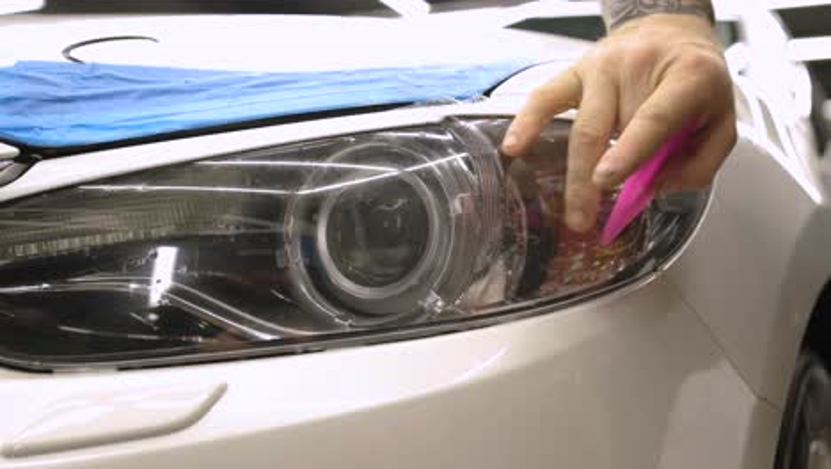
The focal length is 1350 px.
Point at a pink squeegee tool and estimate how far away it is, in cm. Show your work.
Location: (641, 187)
Edges: (601, 242), (686, 127)
Apparent span = √((686 - 601)² + (242 - 127)²) = 143 px
Physical span ≈ 8.5 cm
Depth = focal length · physical span / apparent span = 1350 · 8.5 / 143 = 80.2 cm
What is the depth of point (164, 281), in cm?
80.9
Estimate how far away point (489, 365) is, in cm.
77.6
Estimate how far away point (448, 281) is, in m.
0.82
